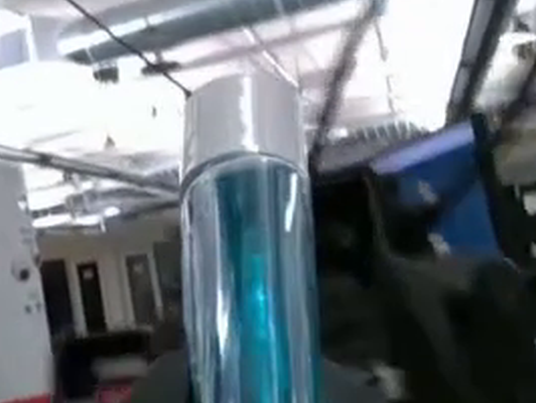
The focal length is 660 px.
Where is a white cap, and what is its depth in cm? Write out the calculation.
Position in the image: (240, 111)
Endpoints: (185, 124), (301, 112)
Span in pixels = √((301 − 185)² + (124 − 112)²) = 117 px
Real span ≈ 1.9 cm
Depth = focal length × real span / span in pixels = 660 × 1.9 / 117 = 10.7 cm
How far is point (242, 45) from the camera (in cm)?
469.4
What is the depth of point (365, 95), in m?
4.826
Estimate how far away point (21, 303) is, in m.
4.601
